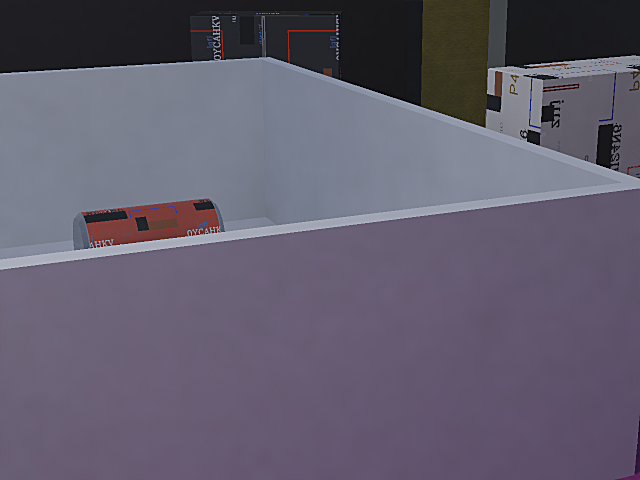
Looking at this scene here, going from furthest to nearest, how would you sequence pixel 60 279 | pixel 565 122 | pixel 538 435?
pixel 565 122 → pixel 538 435 → pixel 60 279

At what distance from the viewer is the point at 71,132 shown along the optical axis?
99.8 centimetres

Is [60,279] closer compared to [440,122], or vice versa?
[60,279]

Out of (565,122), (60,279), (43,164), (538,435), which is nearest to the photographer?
(60,279)

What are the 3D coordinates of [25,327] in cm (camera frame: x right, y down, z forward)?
(-12.2, 3.6, 42.8)

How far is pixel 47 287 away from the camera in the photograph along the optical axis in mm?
427

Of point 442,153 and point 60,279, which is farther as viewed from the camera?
point 442,153

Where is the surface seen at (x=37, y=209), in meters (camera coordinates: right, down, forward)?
(-0.275, -0.030, 1.005)

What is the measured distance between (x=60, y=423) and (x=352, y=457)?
0.479 ft

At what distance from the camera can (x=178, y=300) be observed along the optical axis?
0.45 m

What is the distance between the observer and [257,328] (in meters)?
0.47

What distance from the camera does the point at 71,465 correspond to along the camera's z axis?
1.487ft

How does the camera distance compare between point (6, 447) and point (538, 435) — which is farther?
point (538, 435)

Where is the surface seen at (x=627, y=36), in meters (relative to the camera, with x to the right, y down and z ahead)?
(0.371, -0.246, 1.245)

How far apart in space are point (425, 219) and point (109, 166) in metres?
0.59

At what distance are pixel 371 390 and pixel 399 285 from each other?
0.178 feet

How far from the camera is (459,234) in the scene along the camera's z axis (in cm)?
49.9

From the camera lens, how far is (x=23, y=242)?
1.01m

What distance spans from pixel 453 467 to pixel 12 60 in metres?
1.07

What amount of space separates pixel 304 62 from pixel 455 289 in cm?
69.3

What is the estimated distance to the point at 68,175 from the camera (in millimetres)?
1008

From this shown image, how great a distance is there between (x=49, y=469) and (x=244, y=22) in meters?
0.78

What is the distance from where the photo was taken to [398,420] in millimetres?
515
